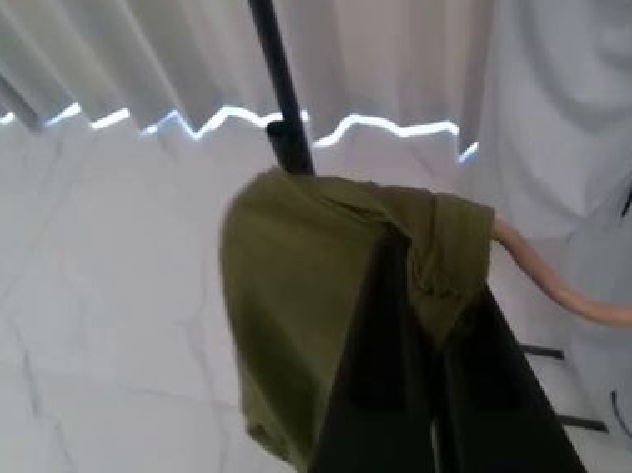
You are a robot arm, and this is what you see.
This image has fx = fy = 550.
Query: i need the depth for the spot at (195, 224)
Options: 34 cm | 153 cm | 72 cm
Result: 153 cm
Query: Which has the lower depth value, the spot at (134, 105) or the spot at (19, 432)?
Options: the spot at (19, 432) | the spot at (134, 105)
Result: the spot at (19, 432)
Query: How far is the spot at (32, 15) from me, looking through this camera?
Options: 150 cm | 69 cm
Result: 150 cm
Query: So which is further, the spot at (152, 7) or the spot at (115, 122)?
Options: the spot at (152, 7) | the spot at (115, 122)
Result: the spot at (115, 122)
Query: What's the camera's distance to the spot at (27, 345)?
Options: 140 cm | 280 cm
Result: 140 cm
